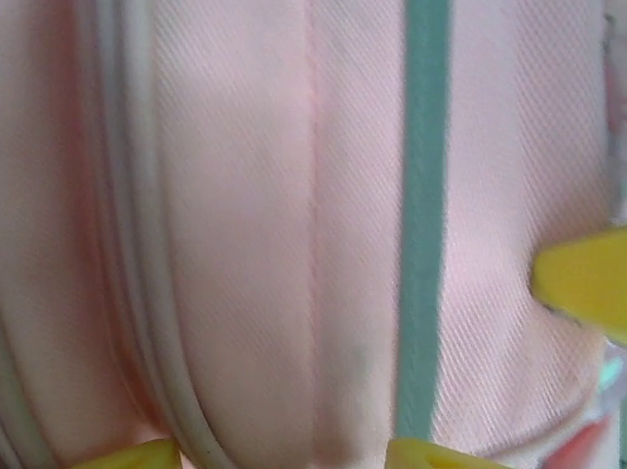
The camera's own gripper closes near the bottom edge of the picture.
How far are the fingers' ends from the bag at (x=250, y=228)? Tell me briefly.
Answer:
Looks like 0.045 m.
